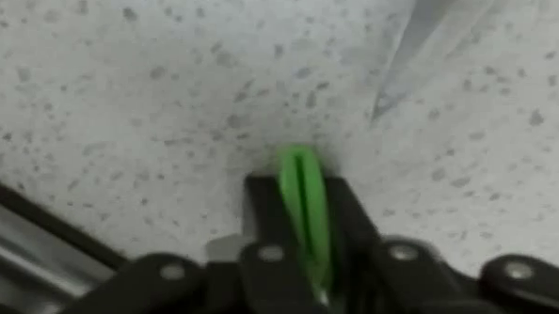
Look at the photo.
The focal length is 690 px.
Q1. Camera distance of the surface at (439,234)?
A1. approx. 19.1 cm

Q2. How far apart, point to point, are the surface at (143,237) and the surface at (256,256)?
A2. approx. 5.6 cm

Q3. Tell me the distance from the viewpoint to the surface at (143,237).
A3. approx. 17.4 cm

